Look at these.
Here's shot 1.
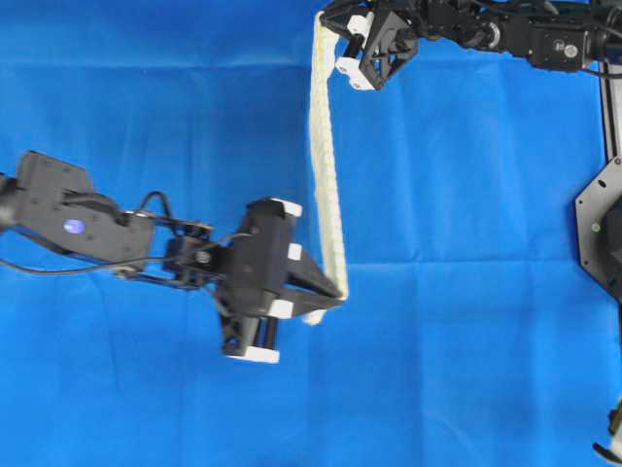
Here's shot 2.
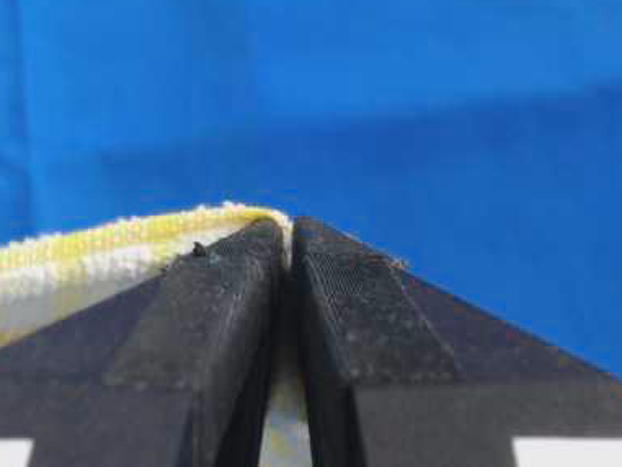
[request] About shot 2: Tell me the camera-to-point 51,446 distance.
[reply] 8.6 centimetres
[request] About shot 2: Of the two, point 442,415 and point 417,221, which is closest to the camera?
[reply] point 442,415
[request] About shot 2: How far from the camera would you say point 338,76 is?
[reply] 35.3 centimetres
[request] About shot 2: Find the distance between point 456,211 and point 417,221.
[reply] 1.3 centimetres
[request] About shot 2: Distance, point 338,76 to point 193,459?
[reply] 27.5 centimetres
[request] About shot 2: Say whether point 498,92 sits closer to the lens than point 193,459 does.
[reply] no
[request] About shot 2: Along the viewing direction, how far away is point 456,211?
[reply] 33.2 centimetres
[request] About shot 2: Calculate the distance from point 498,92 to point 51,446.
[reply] 28.8 centimetres
